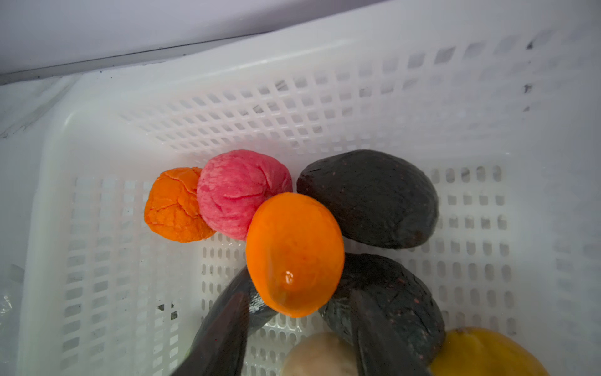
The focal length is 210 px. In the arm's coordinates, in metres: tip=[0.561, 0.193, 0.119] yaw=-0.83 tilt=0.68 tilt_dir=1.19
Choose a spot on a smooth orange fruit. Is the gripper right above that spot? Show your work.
Smooth orange fruit: at (292, 234)
Spot straight below the gripper: (297, 298)
Gap right in the image: about -0.003 m
Gap up in the image: about 0.027 m
Image right, in the arm's axes = (cos(yaw), sin(yaw)) = (cos(-0.83), sin(-0.83)) = (0.675, -0.738)
Image up, in the arm's axes = (-sin(yaw), cos(yaw)) = (0.738, 0.675)
Move = gap right * image right + gap up * image up = -0.003 * (0.675, -0.738) + 0.027 * (0.738, 0.675) = (0.018, 0.020) m
New position = tip + move = (0.561, 0.193) + (0.018, 0.020) = (0.579, 0.213) m
Distance to move = sqrt(0.018^2 + 0.020^2) = 0.027 m
Lined up (within 0.02 m)? 0.027 >= 0.02, so no
